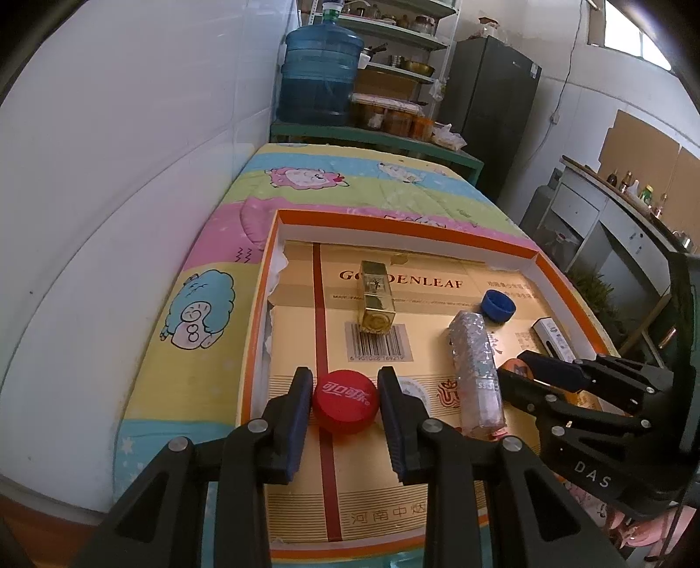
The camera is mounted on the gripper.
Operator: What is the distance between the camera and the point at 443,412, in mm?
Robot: 137 mm
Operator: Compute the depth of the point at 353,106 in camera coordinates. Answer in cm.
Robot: 76.6 cm
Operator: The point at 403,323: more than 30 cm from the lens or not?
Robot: no
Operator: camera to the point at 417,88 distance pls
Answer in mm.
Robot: 1532 mm
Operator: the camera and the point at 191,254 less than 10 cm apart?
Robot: no
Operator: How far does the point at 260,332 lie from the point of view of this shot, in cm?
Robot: 14.1 cm
